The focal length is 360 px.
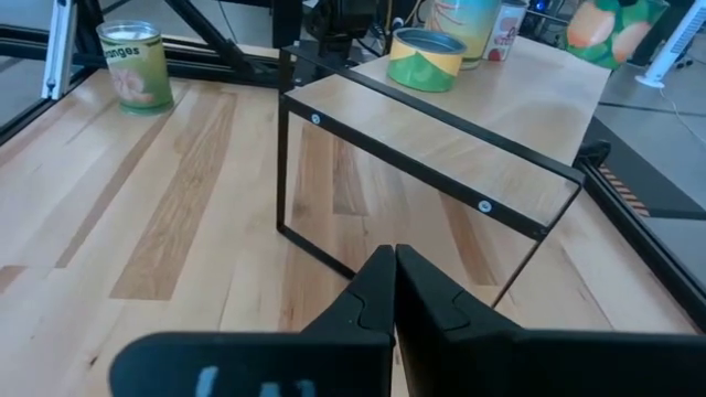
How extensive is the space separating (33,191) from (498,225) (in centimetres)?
48.9

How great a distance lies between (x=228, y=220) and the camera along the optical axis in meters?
0.36

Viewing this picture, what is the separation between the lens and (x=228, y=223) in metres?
0.36

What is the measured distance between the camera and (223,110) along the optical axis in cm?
51.6

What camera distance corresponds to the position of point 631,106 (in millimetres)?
3103

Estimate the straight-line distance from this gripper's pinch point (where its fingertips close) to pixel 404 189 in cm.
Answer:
33.7

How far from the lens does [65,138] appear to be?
417mm

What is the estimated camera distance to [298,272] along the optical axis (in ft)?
1.07

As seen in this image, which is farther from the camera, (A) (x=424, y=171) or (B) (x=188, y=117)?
(B) (x=188, y=117)

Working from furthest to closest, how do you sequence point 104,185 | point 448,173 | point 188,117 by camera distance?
point 188,117, point 104,185, point 448,173

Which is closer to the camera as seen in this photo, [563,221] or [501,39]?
[501,39]

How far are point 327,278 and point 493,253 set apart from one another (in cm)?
18.1

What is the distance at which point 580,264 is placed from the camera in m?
0.39

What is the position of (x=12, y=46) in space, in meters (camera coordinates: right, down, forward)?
(-0.516, -0.233, 0.535)

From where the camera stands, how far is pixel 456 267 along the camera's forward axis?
14.08 inches

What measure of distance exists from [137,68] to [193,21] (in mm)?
152

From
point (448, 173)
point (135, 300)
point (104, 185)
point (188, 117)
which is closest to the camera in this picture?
point (448, 173)

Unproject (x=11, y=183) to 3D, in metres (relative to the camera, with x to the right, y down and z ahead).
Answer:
(-0.343, -0.018, 0.353)

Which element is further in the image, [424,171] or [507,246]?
[507,246]

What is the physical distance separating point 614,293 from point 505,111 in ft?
0.75

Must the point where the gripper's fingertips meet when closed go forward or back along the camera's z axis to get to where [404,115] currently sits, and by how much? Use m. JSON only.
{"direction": "forward", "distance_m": 0.160}

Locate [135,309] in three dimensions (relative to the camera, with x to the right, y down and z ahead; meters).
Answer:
(-0.173, 0.084, 0.277)

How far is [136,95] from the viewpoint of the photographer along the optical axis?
45.8 centimetres

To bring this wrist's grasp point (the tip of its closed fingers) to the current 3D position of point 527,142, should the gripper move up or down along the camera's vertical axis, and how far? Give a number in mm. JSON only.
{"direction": "up", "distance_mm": 63}

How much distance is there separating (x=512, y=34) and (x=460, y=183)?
0.885 ft

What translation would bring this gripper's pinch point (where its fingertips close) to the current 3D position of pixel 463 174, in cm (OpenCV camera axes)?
(5.6, -3.5, 11.3)

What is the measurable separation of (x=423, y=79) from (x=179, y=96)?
396mm
